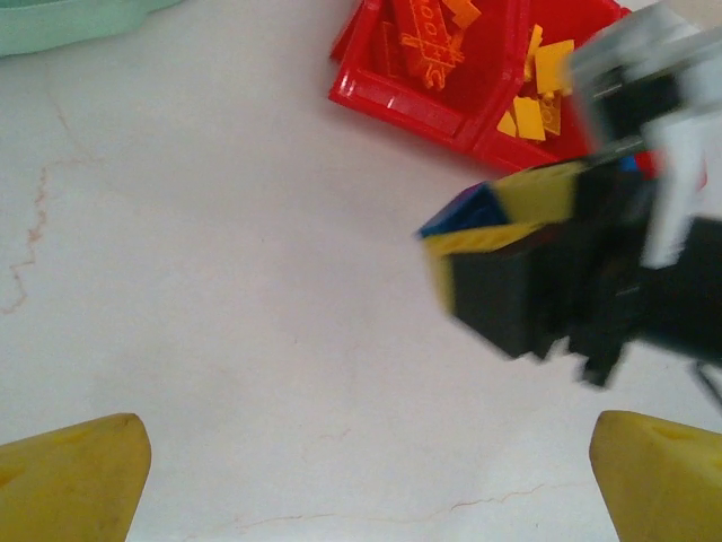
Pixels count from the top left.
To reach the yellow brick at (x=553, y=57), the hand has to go right.
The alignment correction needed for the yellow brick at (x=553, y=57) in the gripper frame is 16.5 centimetres right and 7.4 centimetres up.
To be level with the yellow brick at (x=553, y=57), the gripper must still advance 36.2 centimetres.
